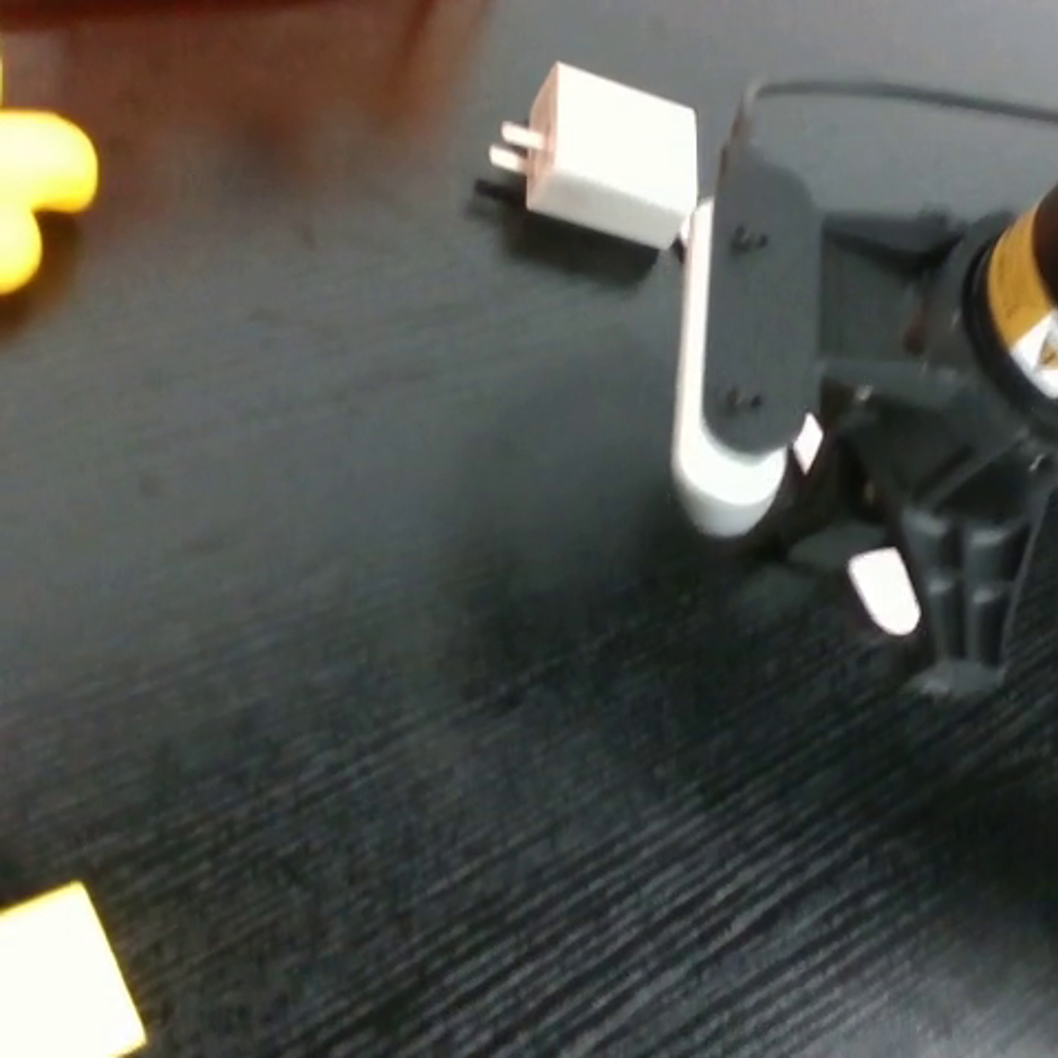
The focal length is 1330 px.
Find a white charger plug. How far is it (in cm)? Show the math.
Position in the image: (598, 153)
Edge pixels: (576, 225), (625, 84)
Apparent size = sqrt((625 - 576)^2 + (225 - 84)^2) = 149 px
Actual size ≈ 5.1 cm
Distance = focal length * actual size / apparent size = 1330 * 5.1 / 149 = 45.5 cm
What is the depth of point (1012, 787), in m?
0.451
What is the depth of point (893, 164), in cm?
56.4
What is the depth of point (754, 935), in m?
0.385
